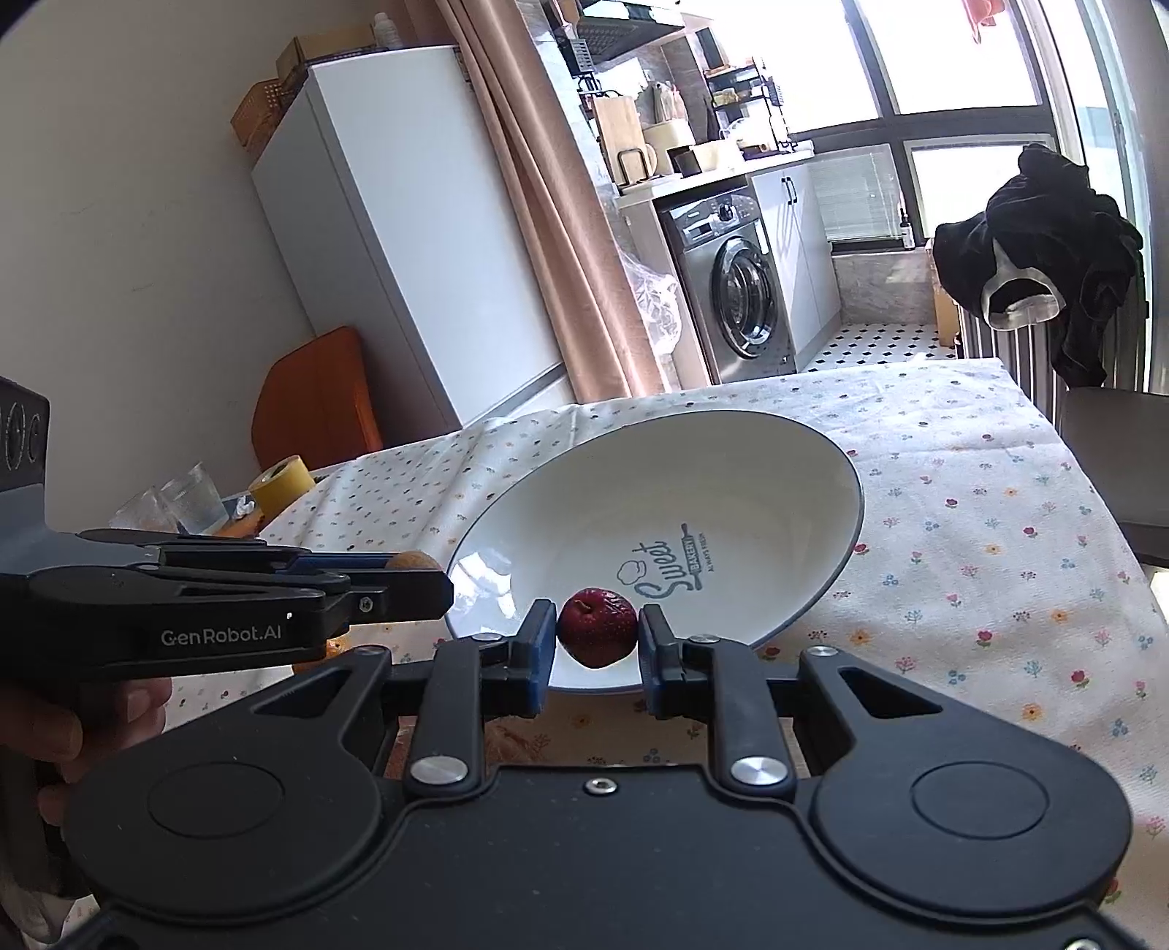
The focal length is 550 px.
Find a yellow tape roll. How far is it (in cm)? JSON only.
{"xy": [282, 483], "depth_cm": 56.2}
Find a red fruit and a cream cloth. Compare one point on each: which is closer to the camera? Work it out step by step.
Red fruit: pixel (598, 627), depth ≈ 12.9 cm
Cream cloth: pixel (986, 556), depth ≈ 19.8 cm
Compare the depths: 12.9 < 19.8
Closer: red fruit
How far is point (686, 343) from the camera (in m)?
1.586
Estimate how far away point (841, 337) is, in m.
2.363
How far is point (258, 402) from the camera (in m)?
1.228
